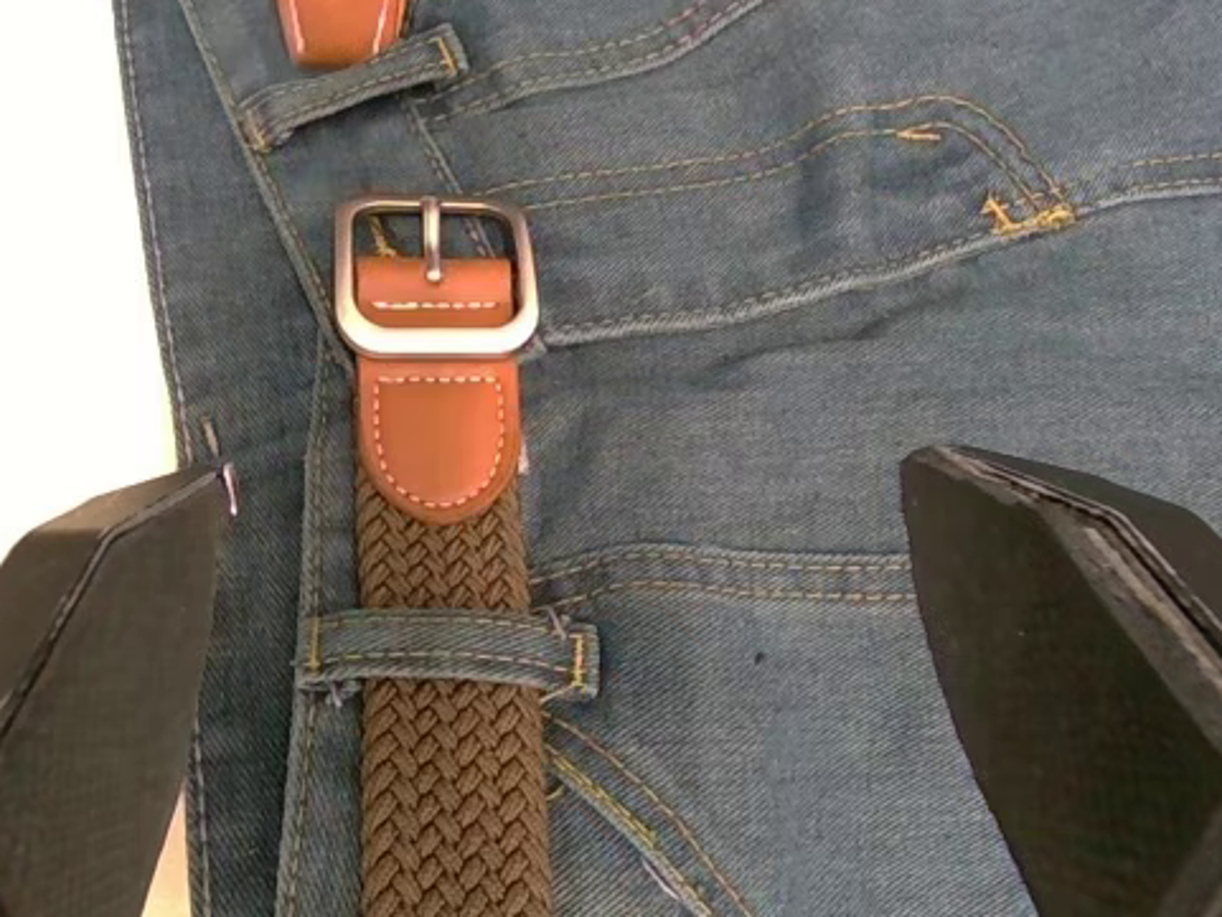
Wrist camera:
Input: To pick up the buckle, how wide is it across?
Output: Looks like 3.9 cm.
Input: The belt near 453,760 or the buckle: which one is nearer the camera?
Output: The nearer one is the belt.
